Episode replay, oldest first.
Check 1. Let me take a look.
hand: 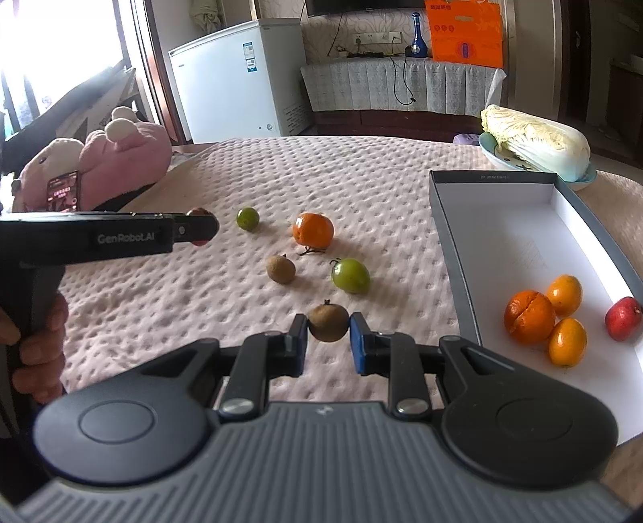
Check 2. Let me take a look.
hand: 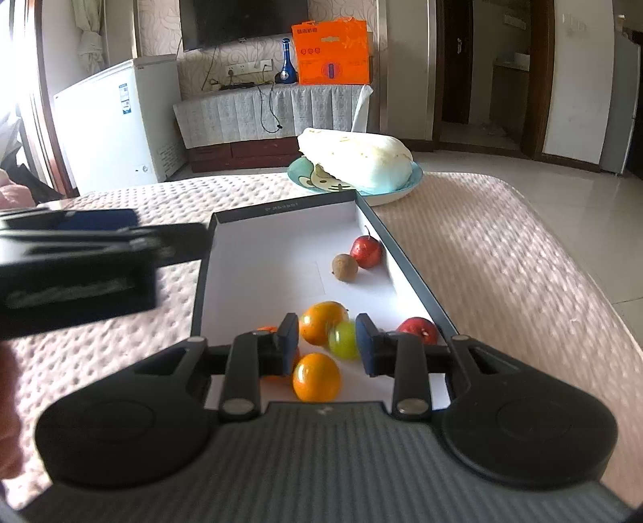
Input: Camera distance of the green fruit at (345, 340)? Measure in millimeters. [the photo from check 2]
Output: 198 mm
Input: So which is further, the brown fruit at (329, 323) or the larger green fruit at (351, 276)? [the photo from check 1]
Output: the larger green fruit
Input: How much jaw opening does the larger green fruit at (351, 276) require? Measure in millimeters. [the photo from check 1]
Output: 32 mm
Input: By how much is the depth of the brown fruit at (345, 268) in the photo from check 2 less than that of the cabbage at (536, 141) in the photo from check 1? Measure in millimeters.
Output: 52 mm
